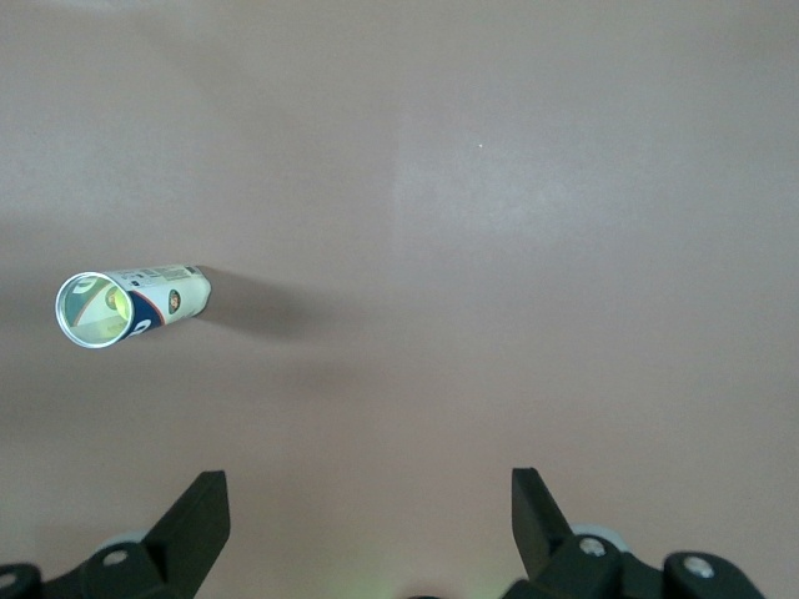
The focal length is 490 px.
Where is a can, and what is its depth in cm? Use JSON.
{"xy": [109, 306], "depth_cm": 53.5}
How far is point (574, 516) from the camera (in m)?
0.707
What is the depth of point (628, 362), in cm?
67.5
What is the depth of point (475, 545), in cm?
71.6
